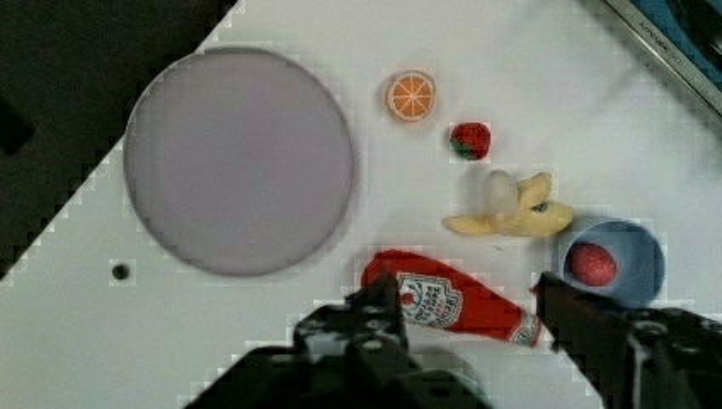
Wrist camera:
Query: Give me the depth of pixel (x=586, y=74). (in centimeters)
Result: The depth is 59.1 cm.
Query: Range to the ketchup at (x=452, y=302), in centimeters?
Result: Close to 54.5 cm.
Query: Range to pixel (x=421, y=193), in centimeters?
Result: It's roughly 58.8 cm from the lens.
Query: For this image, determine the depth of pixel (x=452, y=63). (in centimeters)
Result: Pixel (x=452, y=63) sits about 58.6 cm away.
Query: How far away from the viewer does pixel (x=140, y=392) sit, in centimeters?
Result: Close to 58.0 cm.
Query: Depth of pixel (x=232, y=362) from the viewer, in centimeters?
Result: Pixel (x=232, y=362) sits about 58.4 cm away.
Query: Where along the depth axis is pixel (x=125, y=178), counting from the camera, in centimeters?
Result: About 56.9 cm.
